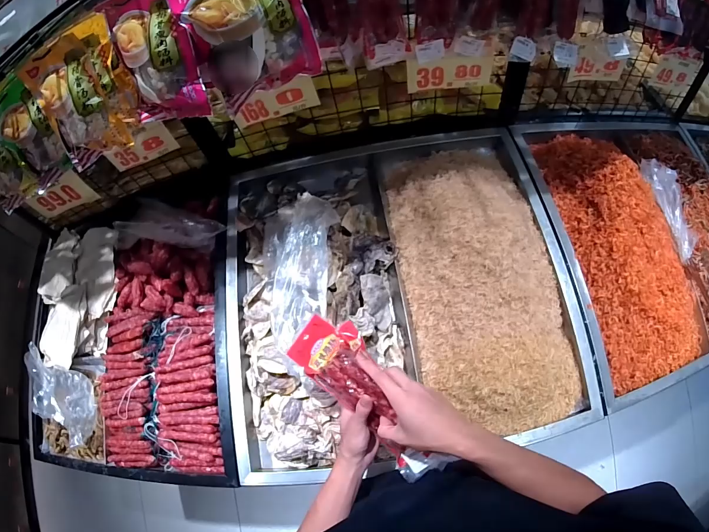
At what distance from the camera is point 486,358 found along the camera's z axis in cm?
64.8

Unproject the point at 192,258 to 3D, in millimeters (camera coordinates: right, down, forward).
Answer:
(-408, -23, 854)

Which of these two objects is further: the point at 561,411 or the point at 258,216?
the point at 258,216

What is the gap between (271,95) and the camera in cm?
77.7

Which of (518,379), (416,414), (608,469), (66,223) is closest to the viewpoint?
(416,414)

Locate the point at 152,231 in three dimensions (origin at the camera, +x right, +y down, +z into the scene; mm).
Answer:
(-542, -97, 871)

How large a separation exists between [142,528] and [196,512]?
589 millimetres

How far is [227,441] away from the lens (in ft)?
2.278

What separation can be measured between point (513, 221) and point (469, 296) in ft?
0.631

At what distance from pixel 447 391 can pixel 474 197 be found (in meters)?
0.408

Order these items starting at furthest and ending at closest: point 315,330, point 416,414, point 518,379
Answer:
point 518,379 > point 315,330 > point 416,414

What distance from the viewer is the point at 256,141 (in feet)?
3.107

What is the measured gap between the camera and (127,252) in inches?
35.88

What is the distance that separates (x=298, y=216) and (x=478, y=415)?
53.4 centimetres

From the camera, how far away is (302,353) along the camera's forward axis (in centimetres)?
52.1

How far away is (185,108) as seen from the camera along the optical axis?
46.6 centimetres

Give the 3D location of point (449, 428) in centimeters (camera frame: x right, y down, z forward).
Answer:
(11.5, 19.3, 39.4)

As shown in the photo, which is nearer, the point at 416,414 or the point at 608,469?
the point at 416,414

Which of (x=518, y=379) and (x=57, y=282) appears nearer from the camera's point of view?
(x=518, y=379)

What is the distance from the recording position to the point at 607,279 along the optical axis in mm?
696

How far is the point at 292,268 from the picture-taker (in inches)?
26.19

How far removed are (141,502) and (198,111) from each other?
7.130 feet

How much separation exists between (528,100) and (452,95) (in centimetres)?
29.1
